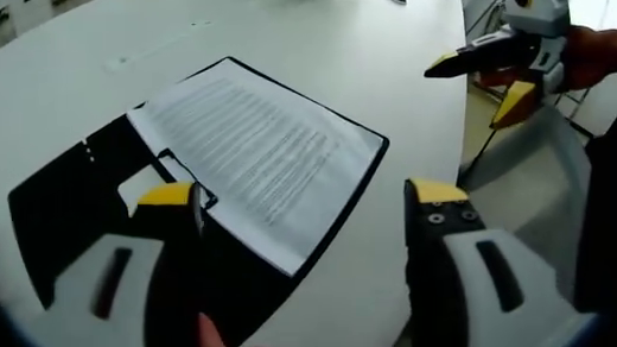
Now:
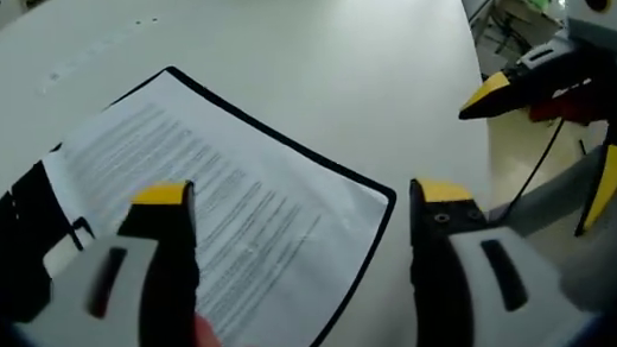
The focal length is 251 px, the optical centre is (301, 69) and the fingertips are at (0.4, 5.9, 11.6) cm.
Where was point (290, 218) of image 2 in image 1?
[320, 142]
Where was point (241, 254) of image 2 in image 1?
[291, 161]
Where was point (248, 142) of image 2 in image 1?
[293, 100]
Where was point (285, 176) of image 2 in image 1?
[317, 120]
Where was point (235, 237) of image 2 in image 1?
[286, 151]
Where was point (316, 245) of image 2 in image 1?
[337, 157]
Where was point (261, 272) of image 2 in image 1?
[304, 171]
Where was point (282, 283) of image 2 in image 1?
[317, 178]
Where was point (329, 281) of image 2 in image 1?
[346, 178]
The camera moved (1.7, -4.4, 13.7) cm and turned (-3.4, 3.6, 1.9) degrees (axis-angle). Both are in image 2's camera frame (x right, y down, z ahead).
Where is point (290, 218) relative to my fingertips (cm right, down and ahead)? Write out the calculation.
Same point in image 1: (320, 142)
Lens distortion: too large to triangulate
Estimated depth ~ 17.1 cm
Right of the camera ~ -0.9 cm
Down from the camera ~ 11.6 cm
From the fingertips = (right, down, depth) - fingertips = (-0.9, 11.6, 17.1) - (0.4, 5.9, 11.6) = (-1.3, 5.7, 5.5) cm
Would closing now pinch that exact spot? no
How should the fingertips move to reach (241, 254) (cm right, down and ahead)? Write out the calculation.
Same point in image 1: (291, 161)
Lens distortion: too large to triangulate
Estimated depth ~ 14.2 cm
Right of the camera ~ -4.4 cm
Down from the camera ~ 13.5 cm
From the fingertips = (right, down, depth) - fingertips = (-4.4, 13.5, 14.2) - (0.4, 5.9, 11.6) = (-4.8, 7.6, 2.6) cm
Would closing now pinch that exact spot? no
